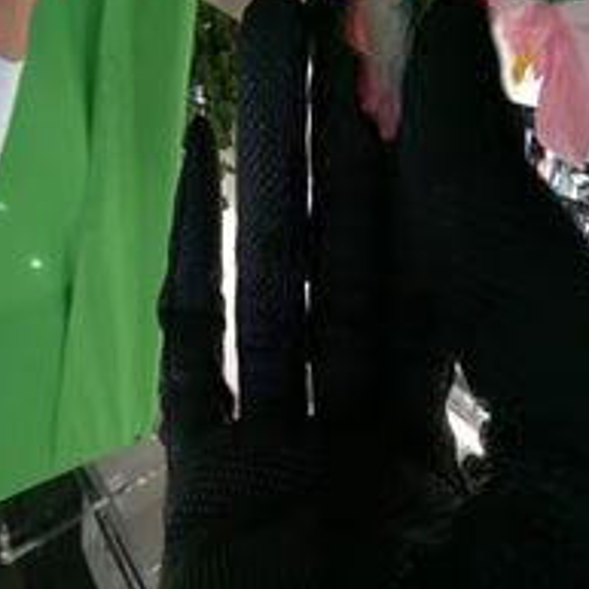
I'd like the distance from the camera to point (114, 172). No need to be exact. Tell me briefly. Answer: I'd say 4ft.
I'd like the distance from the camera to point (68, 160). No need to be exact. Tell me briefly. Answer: I'd say 4ft.
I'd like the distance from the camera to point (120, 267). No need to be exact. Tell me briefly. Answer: I'd say 4ft.
